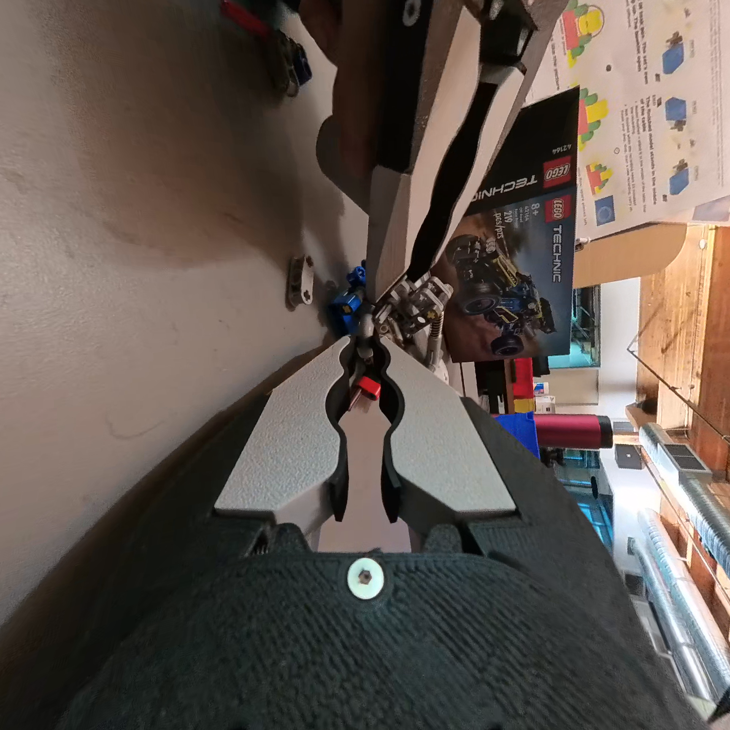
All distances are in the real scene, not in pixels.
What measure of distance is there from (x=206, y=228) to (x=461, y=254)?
289 millimetres

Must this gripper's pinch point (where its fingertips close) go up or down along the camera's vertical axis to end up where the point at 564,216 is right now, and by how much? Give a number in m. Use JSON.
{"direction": "up", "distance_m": 0.122}

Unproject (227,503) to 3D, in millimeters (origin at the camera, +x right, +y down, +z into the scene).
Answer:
(-29, 29, 65)

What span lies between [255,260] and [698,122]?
0.568m

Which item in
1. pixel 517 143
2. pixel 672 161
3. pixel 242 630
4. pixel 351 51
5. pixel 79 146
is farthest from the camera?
pixel 672 161

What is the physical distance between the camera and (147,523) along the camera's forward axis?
6.1cm

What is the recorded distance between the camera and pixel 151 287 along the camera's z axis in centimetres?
8.3

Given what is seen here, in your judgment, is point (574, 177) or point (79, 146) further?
point (574, 177)

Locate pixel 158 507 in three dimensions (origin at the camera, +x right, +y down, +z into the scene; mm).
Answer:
(-43, 30, 64)

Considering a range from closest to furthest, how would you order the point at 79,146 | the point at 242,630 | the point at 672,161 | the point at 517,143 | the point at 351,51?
the point at 242,630, the point at 79,146, the point at 351,51, the point at 517,143, the point at 672,161

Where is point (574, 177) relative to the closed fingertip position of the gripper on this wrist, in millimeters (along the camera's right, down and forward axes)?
(179, -146, 110)

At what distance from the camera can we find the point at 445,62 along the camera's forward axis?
8.8 cm

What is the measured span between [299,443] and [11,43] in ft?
0.336

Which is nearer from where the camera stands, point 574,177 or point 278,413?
point 278,413

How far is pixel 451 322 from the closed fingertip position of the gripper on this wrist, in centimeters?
26.4

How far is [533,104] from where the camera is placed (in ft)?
0.805

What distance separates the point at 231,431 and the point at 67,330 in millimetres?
41

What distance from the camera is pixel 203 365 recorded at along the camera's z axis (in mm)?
95

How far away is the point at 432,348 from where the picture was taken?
0.172 metres

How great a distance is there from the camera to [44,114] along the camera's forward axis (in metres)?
0.066

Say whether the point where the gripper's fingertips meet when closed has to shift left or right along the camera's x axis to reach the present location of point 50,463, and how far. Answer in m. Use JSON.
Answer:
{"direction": "left", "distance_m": 0.065}

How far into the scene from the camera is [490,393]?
1.864 m

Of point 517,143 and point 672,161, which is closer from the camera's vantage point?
point 517,143

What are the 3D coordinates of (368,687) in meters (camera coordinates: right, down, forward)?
(0.000, 0.041, 0.039)

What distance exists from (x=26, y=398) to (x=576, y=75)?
21.28 inches

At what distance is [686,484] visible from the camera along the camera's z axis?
4.028 meters

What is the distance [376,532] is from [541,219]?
305 mm
